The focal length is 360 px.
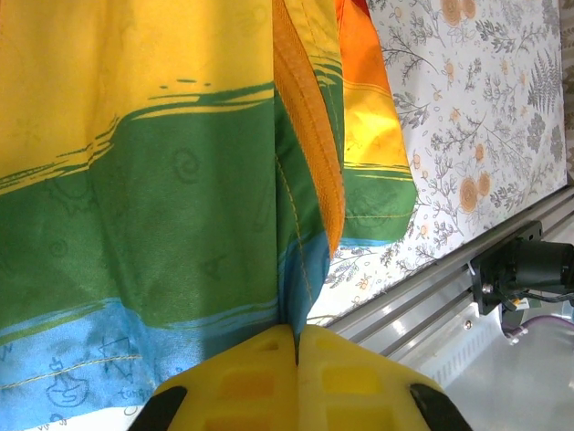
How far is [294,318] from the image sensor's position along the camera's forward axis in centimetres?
8.8

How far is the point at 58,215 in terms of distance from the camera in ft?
0.423

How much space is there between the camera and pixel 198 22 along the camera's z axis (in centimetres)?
9.2

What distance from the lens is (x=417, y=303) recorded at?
1.131 feet

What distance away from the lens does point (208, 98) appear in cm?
9.4

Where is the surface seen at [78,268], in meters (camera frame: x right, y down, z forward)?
(-0.076, 0.019, 0.129)

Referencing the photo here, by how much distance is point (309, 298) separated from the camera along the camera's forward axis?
92 millimetres

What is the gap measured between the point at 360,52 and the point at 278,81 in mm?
173

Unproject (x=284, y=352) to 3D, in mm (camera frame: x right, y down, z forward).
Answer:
(-1, 30, 76)

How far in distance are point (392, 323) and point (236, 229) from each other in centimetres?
26.9

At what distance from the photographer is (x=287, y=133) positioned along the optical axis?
0.316ft

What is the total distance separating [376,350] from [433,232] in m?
0.133

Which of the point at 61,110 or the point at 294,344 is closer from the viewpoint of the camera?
the point at 294,344

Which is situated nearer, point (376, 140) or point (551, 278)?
point (376, 140)

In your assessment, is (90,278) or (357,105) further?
(357,105)

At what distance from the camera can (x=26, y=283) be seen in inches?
4.96

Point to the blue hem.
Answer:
(180, 342)

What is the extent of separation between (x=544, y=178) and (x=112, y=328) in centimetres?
62.5
